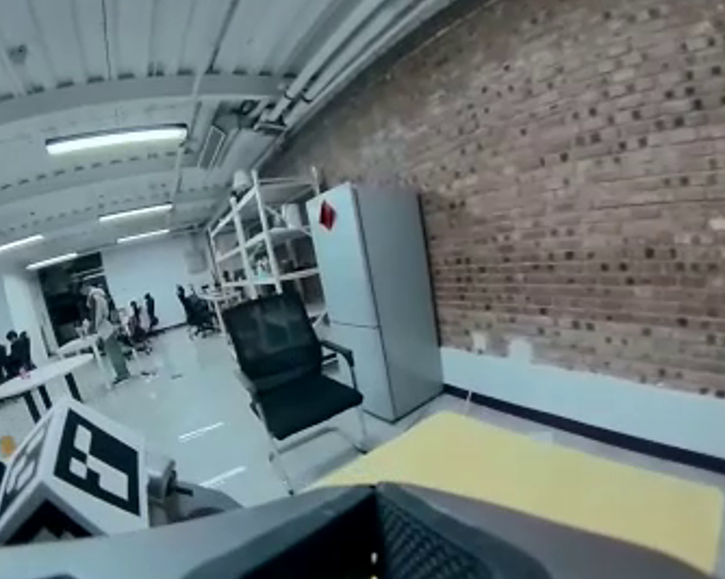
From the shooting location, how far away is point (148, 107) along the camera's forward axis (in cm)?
252.4

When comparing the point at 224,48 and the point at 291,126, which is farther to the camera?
the point at 291,126

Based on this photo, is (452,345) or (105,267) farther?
(105,267)

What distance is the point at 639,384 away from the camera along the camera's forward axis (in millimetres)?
1187

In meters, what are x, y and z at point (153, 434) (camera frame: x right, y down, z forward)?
(-1.781, 1.184, 2.351)

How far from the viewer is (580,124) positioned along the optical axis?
121.1cm

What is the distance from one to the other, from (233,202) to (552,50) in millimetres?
3111

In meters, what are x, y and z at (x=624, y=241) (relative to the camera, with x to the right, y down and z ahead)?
(1.114, -0.228, 1.173)

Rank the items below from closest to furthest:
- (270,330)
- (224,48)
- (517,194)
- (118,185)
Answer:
(517,194), (270,330), (224,48), (118,185)

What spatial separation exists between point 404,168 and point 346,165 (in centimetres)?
69.9

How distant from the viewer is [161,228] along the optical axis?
5171mm

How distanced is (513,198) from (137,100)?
2710 millimetres

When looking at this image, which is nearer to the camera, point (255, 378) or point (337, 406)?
point (337, 406)

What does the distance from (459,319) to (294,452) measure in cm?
133.8

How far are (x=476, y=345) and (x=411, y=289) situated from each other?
0.550 m

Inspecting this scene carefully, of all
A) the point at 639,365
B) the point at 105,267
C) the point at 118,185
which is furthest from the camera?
the point at 105,267

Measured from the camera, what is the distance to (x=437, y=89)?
1.783 metres

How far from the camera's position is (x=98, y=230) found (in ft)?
15.827

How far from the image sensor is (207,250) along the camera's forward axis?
564.8cm

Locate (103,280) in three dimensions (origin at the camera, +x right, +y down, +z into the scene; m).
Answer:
(-4.513, -0.233, 4.943)

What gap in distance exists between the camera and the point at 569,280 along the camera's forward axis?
141.5cm

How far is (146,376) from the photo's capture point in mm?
3923

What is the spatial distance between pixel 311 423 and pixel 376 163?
1.853 meters
